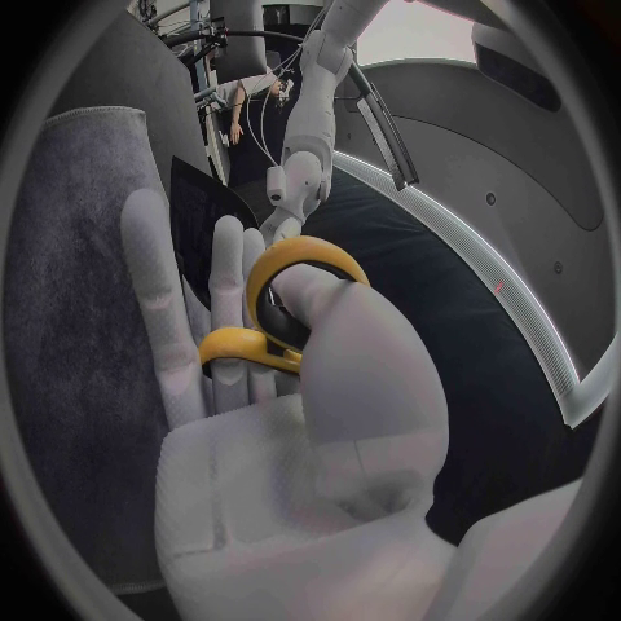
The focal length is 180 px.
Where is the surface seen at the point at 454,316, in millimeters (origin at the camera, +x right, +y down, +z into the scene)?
(966, 35, 892)

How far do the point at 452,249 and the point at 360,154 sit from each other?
1.47 metres

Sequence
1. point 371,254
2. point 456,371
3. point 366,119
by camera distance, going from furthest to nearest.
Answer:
point 371,254 > point 456,371 > point 366,119

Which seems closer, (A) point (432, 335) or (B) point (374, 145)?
(A) point (432, 335)

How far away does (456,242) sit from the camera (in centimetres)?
114.6

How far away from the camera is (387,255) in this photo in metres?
1.27

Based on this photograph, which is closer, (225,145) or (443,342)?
(443,342)

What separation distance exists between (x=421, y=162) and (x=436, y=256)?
2.317 feet

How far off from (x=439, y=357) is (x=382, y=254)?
2.507ft

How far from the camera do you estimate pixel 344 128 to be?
1858mm

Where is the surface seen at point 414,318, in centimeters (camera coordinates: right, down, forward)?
(66.4, 4.6, 94.8)

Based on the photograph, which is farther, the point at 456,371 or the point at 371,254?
the point at 371,254

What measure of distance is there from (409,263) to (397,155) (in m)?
0.83

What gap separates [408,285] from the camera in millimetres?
1091

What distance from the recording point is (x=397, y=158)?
1.757 feet

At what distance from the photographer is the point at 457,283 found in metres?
1.02

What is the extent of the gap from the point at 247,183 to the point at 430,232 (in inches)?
96.82

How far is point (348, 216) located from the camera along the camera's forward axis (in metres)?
1.61

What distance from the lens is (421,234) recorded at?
1.38 m

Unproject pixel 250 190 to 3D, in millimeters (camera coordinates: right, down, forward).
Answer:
(-786, -1335, 2156)

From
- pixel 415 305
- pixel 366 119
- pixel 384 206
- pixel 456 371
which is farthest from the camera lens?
pixel 384 206

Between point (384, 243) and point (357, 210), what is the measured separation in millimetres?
518

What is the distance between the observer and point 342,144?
205.5 cm
